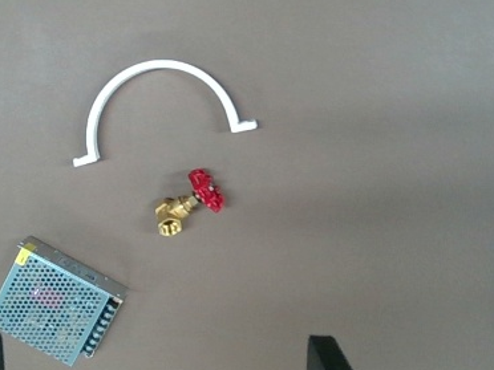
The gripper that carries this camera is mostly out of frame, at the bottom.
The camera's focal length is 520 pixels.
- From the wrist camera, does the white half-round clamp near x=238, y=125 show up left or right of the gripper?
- From the hand's current position, the white half-round clamp near x=238, y=125 is to the right.
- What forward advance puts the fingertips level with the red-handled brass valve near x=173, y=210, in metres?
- The along-axis distance from the fingertips to the red-handled brass valve near x=173, y=210 works out to 0.386 metres.
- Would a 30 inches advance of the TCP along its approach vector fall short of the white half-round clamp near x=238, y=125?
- No.
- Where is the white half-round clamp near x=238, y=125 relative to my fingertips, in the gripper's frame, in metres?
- In the gripper's own frame, the offset from the fingertips to the white half-round clamp near x=238, y=125 is 0.063 metres right, 0.076 metres up and 0.383 metres forward.
